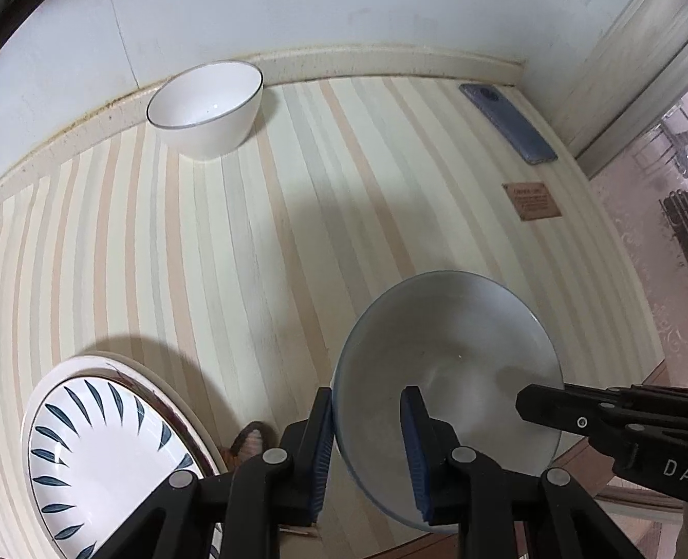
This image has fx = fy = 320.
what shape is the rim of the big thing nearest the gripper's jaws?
round
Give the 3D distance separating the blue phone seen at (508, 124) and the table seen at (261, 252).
330 millimeters
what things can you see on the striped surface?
two bowls, stacked plates, a phone, a small brown tag
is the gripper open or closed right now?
open
